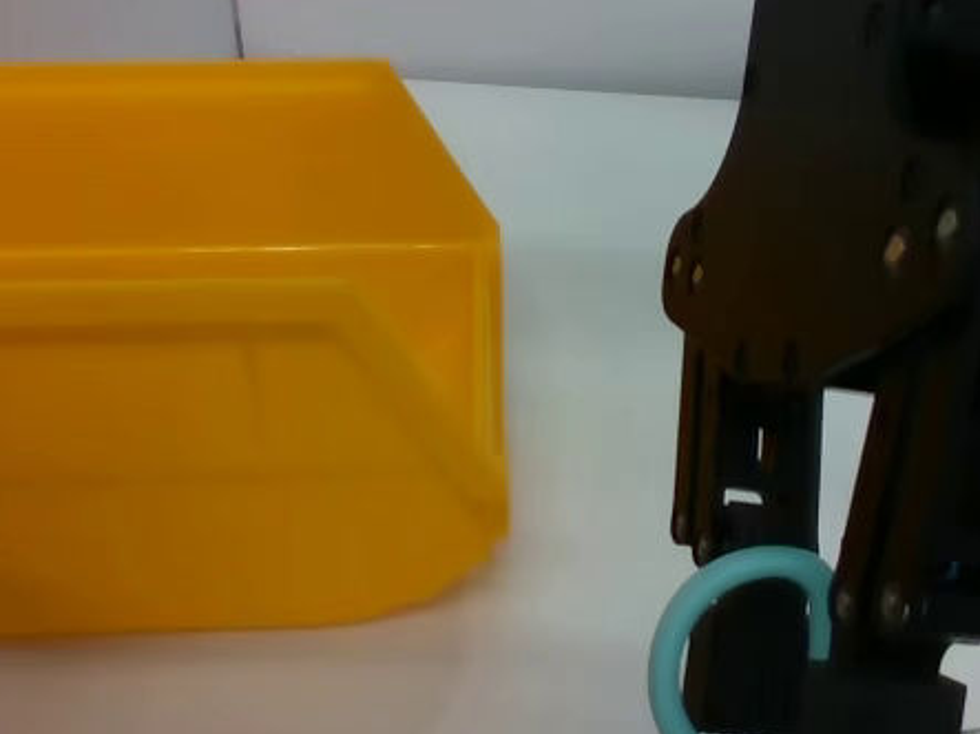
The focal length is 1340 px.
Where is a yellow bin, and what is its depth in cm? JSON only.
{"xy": [164, 317], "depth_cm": 30.6}
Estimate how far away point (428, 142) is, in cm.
42.6
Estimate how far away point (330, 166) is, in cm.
42.9
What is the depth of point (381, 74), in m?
0.414
